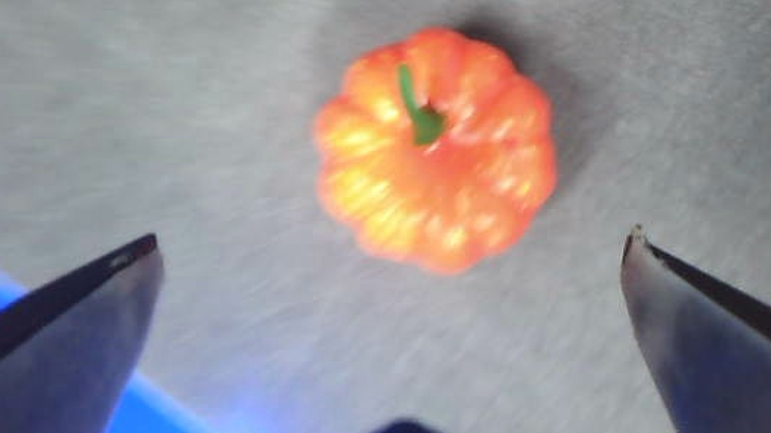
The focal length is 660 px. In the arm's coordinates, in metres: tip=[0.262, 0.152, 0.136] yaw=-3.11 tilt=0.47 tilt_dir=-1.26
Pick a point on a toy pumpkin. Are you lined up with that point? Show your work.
Toy pumpkin: at (435, 149)
Spot straight below the gripper: (427, 225)
Error right in the image ≈ 0.003 m
Error up in the image ≈ 0.024 m
Image right, in the arm's axes = (cos(yaw), sin(yaw)) = (cos(-3.11), sin(-3.11)) = (-1.000, -0.032)
Image up, in the arm's axes = (-sin(yaw), cos(yaw)) = (0.032, -1.000)
Move = error right * image right + error up * image up = 0.003 * (-1.000, -0.032) + 0.024 * (0.032, -1.000) = (-0.002, -0.024) m
Target = tip + move = (0.262, 0.152) + (-0.002, -0.024) = (0.260, 0.128) m
Length of the move = sqrt((-0.002)^2 + (-0.024)^2) = 0.024 m
Lined up (within 0.02 m)? 0.024 >= 0.02, so no
